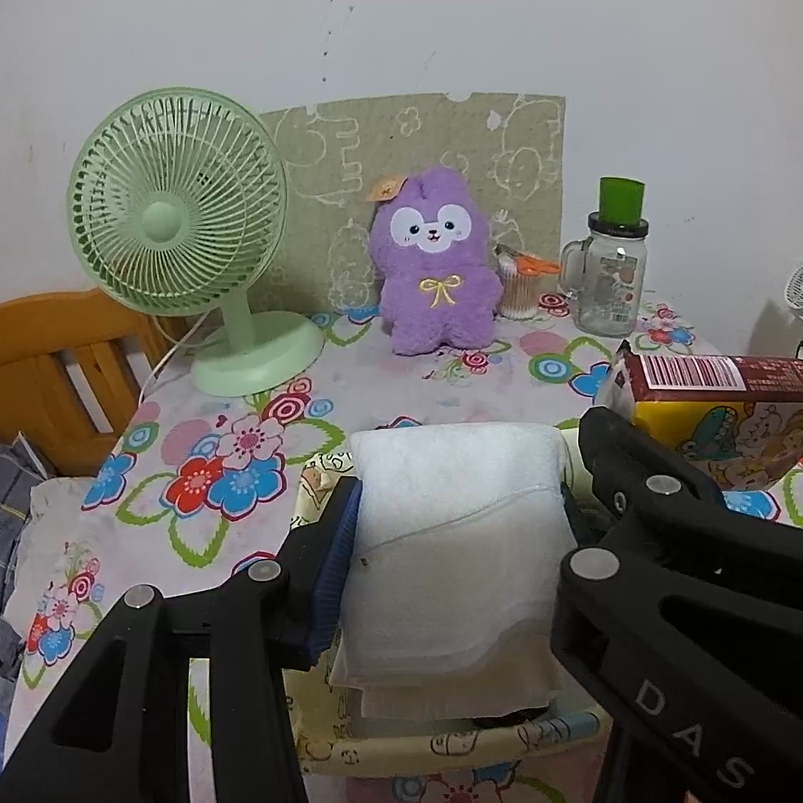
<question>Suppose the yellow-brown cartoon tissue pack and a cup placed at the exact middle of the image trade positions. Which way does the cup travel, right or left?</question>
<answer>right</answer>
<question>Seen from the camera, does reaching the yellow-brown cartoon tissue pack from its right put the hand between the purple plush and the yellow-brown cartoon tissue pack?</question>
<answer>no</answer>
